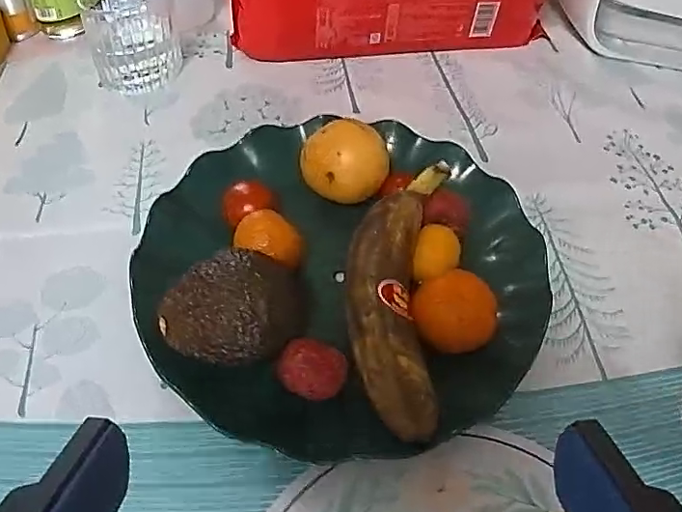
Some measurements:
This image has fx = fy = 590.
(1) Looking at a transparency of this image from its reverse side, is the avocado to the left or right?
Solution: right
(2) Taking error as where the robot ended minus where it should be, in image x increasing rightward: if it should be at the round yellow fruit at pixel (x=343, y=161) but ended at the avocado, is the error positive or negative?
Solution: negative
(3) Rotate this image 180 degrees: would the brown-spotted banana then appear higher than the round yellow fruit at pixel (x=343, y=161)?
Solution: yes
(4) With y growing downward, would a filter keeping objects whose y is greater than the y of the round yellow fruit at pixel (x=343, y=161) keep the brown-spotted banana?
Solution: yes
